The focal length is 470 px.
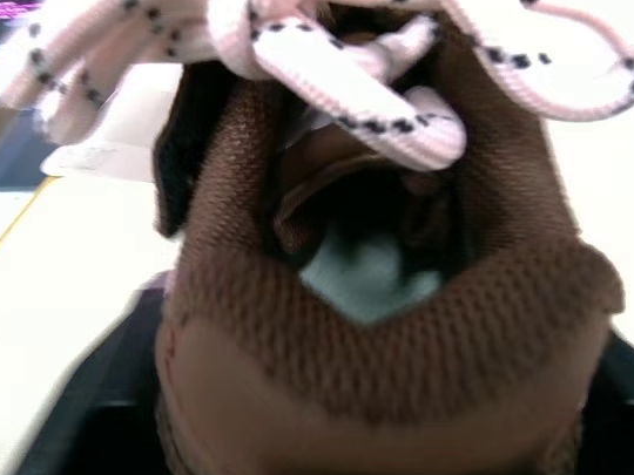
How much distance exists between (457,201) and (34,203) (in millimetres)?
234

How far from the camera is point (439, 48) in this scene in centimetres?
6.5

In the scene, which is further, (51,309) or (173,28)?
(51,309)

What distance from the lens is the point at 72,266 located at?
0.20 m

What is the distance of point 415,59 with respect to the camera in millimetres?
65

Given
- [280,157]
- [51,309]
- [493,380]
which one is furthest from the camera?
[51,309]

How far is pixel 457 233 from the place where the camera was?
0.232 feet

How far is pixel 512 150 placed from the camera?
6.2 centimetres

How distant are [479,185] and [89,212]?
0.21 m

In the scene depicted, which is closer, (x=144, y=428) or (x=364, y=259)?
(x=144, y=428)

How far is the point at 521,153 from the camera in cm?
6.1

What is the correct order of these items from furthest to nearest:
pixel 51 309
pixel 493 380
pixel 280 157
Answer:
pixel 51 309
pixel 280 157
pixel 493 380

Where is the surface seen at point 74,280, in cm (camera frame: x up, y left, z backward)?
(-1.9, 10.6, -19.8)

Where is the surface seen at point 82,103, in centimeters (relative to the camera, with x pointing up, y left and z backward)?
(1.9, 3.3, -6.5)

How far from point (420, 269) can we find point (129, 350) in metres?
0.05

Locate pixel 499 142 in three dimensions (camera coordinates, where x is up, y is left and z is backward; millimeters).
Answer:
(13, -24, -62)

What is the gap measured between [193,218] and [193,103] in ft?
0.07

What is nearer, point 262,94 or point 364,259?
point 262,94

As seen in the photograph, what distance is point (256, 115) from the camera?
64 mm

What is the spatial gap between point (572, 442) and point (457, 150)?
0.140 feet

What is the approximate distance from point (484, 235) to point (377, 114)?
0.02 m

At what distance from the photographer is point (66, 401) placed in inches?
2.30

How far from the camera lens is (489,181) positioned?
2.43 inches
